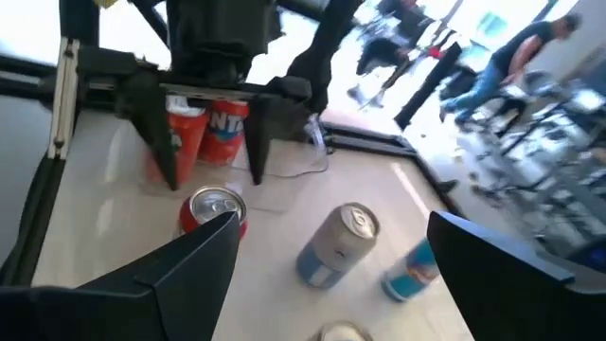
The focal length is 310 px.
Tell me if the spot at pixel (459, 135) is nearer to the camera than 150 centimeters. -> No
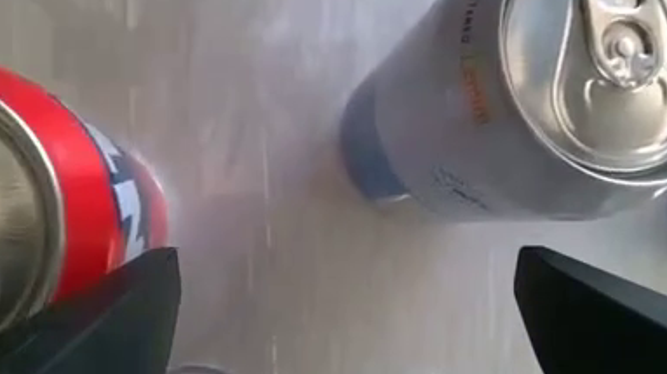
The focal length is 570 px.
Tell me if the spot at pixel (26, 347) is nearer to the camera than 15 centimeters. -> Yes
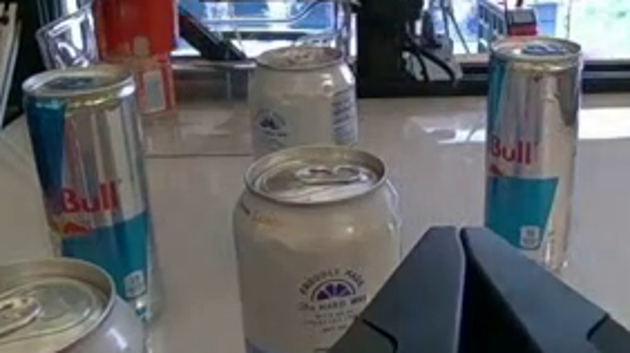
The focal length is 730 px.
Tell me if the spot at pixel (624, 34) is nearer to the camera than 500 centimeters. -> Yes
